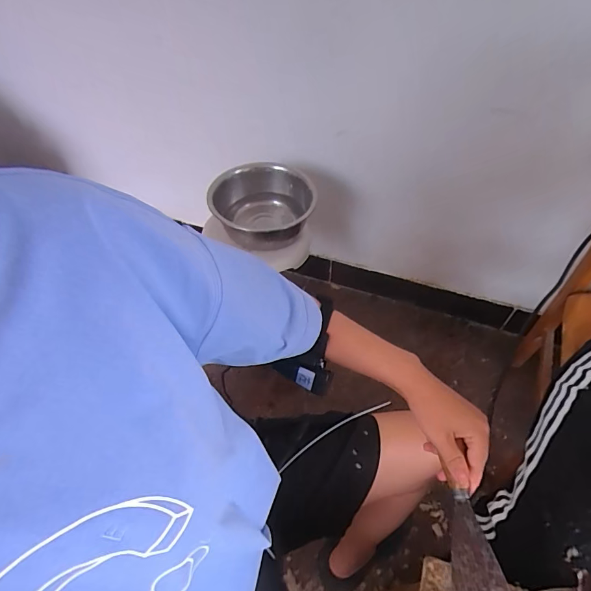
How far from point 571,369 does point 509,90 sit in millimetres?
543

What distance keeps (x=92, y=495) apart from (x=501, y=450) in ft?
3.87

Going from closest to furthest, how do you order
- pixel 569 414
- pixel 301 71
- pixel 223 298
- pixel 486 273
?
pixel 223 298 → pixel 569 414 → pixel 301 71 → pixel 486 273

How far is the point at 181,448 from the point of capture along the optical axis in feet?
0.79

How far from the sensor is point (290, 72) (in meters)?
0.67

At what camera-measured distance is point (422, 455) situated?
1.904ft

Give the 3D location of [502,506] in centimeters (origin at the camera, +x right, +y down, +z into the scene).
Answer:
(30.6, 31.2, 57.1)

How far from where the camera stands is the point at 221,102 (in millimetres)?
814

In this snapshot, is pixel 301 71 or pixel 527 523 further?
pixel 301 71

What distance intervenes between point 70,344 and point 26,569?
0.324 ft

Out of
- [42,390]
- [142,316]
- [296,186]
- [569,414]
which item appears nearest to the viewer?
[42,390]

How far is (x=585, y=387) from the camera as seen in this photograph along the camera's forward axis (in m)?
0.60

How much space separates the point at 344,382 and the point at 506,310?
0.57 meters

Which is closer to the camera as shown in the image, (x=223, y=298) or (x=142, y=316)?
(x=142, y=316)

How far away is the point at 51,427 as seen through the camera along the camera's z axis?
185mm

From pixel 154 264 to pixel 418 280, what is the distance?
1.16 metres

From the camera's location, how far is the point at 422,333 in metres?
1.31

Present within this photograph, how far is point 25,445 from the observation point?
6.89 inches

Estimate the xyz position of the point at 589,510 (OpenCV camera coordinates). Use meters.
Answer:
(0.377, 0.276, 0.497)

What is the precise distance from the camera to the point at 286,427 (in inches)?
22.45

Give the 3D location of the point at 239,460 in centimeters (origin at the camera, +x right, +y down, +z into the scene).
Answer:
(-4.8, 14.2, 33.3)

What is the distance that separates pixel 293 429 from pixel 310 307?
0.759 feet

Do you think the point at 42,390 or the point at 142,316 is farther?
the point at 142,316
